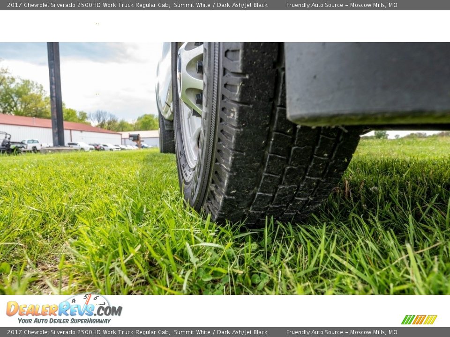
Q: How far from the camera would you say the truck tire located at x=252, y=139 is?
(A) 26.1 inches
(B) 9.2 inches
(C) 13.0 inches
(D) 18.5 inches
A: (A) 26.1 inches
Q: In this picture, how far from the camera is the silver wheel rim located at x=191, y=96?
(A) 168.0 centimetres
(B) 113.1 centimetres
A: (B) 113.1 centimetres
